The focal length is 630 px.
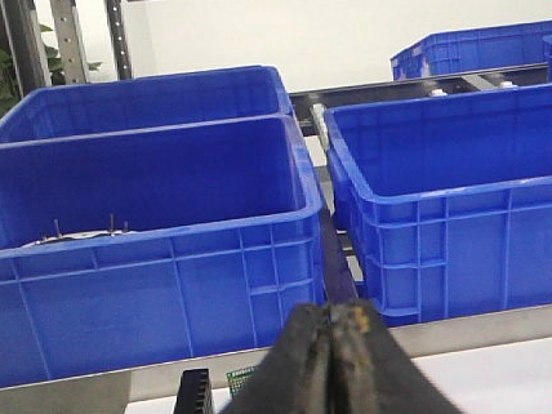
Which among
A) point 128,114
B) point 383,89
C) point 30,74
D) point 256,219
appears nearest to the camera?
point 256,219

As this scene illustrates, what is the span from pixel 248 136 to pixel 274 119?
0.141 feet

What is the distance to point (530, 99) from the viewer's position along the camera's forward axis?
88.6 cm

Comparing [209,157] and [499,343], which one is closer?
[499,343]

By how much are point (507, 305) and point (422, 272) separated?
0.355 feet

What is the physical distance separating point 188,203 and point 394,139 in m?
0.307

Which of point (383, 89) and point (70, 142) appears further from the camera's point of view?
point (383, 89)

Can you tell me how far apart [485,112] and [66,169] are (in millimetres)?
589

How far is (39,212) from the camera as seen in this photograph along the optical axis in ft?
2.977

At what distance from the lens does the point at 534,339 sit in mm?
659

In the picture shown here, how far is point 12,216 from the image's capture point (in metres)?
0.898

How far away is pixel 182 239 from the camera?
592 millimetres

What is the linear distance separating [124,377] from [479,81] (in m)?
1.143

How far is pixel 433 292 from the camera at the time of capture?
0.647 m

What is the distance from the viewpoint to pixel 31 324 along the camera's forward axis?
0.621m

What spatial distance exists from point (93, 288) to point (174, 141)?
31.7 cm

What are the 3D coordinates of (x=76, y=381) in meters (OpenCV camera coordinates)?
(-0.193, 0.170, 0.643)

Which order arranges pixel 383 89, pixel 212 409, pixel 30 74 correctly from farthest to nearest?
pixel 383 89, pixel 30 74, pixel 212 409

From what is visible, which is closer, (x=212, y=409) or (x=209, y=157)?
(x=212, y=409)

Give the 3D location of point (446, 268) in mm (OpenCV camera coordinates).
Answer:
(174, 63, 633)

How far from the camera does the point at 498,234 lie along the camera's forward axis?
62.3 cm

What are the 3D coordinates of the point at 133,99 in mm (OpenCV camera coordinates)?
(-258, -195, 1179)

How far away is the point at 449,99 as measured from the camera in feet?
2.879
